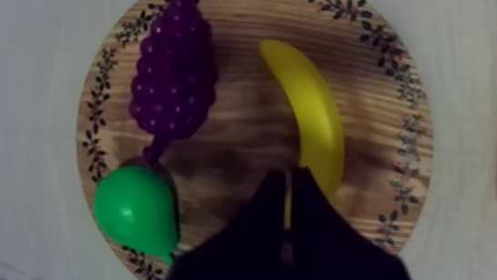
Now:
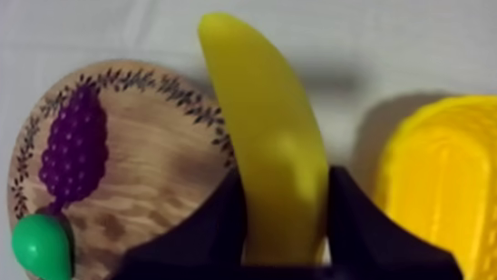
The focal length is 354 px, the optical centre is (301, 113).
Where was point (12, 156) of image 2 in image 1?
[80, 103]
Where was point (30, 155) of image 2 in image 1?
[105, 96]
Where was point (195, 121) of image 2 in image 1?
[334, 17]
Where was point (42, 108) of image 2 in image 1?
[118, 36]
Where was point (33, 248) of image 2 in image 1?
[127, 212]
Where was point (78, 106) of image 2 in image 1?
[177, 16]
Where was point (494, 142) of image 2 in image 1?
out of view
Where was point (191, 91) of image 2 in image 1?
out of view
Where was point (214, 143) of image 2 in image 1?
[363, 39]
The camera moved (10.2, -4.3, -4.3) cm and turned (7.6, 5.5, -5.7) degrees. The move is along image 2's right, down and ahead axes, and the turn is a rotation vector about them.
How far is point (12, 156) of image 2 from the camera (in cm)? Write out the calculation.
Same point in image 1: (80, 103)
Lens distortion: too large to triangulate
Estimated depth ≈ 30.1 cm
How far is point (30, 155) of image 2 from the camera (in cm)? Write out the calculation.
Same point in image 1: (105, 96)
Lens distortion: too large to triangulate
Estimated depth ≈ 30.4 cm
